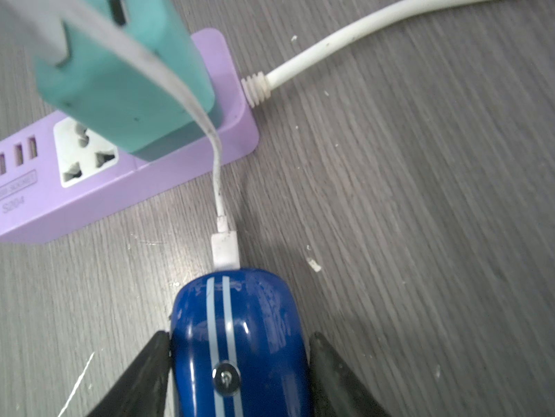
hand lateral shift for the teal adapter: Left: 4 cm.
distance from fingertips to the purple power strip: 13 cm.
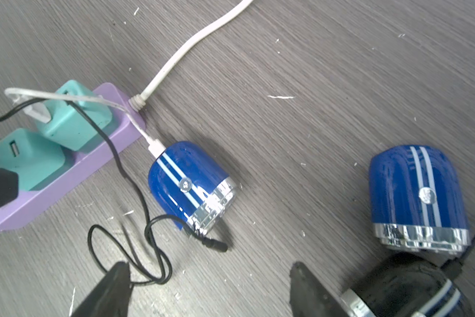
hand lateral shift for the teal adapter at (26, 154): Left: 14 cm.
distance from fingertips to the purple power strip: 21 cm.
